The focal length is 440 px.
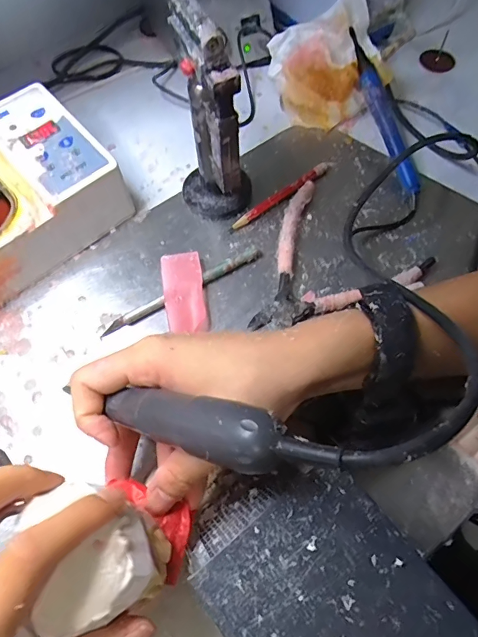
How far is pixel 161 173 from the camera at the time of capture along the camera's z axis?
0.408 meters

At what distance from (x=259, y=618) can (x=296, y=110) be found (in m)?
0.413

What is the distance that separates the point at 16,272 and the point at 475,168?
1.328 feet

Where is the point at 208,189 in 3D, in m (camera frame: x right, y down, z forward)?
(-0.027, -0.111, 0.377)

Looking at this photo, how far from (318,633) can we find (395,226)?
30.1cm

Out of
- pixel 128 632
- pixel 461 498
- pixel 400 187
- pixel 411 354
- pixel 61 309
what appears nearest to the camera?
pixel 128 632

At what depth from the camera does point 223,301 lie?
1.119ft

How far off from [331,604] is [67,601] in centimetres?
10.6

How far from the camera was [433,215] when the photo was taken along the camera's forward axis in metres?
0.377

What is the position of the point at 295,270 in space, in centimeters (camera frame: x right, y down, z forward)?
(4.5, -3.8, 34.9)

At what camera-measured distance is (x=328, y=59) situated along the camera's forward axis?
0.425 meters

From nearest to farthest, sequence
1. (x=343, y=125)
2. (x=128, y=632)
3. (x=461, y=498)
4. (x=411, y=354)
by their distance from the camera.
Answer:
(x=128, y=632) < (x=411, y=354) < (x=461, y=498) < (x=343, y=125)

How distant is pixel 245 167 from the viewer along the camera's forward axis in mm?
406

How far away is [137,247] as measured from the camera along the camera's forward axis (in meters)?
0.367

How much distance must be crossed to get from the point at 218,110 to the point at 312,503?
0.240 meters

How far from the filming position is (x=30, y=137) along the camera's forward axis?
1.106ft

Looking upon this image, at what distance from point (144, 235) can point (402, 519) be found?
285mm

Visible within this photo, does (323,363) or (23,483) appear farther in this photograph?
(323,363)

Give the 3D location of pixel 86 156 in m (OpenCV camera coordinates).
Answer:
(-0.115, -0.123, 0.333)

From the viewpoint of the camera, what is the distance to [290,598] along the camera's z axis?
179 millimetres

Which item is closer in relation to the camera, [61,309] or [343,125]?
[61,309]

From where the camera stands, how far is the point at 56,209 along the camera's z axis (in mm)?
321

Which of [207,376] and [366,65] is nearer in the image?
[207,376]
